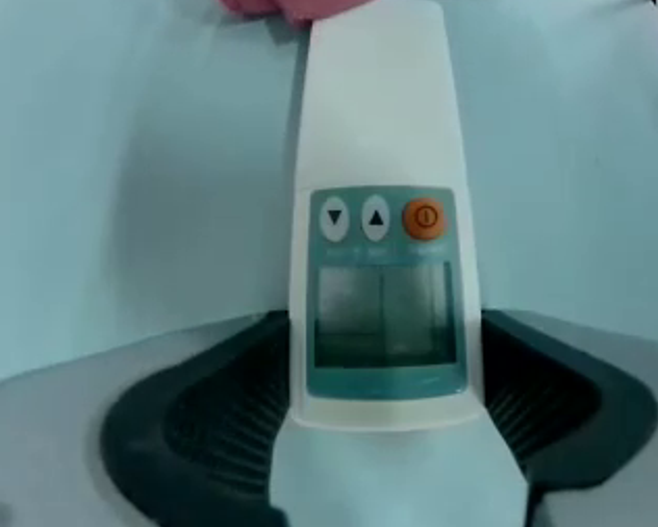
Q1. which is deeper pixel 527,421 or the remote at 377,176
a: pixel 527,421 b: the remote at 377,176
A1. b

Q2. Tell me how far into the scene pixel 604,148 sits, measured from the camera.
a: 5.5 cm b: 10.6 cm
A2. b

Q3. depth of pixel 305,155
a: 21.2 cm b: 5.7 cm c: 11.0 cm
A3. c

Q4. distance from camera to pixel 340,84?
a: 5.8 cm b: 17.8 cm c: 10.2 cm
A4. c

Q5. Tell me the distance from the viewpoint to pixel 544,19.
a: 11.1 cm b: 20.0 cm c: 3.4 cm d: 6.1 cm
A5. a

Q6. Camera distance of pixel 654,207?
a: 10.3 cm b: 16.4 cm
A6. a

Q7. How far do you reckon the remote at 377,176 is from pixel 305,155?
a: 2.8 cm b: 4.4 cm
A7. a

